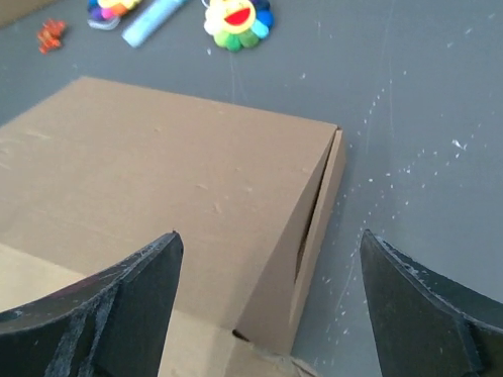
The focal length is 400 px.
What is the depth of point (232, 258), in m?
0.21
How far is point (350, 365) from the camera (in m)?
0.30
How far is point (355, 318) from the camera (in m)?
0.31
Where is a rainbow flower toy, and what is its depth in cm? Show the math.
Pixel: (238, 21)
Opposite edges: (206, 30), (269, 10)
Size in pixels = √((269 - 206)² + (30 - 10)²) = 66 px
Real size ≈ 7.1 cm
Depth = focal length · real size / size in pixels = 400 · 7.1 / 66 = 43.0 cm
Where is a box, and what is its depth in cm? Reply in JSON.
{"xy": [109, 166], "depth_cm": 27.2}
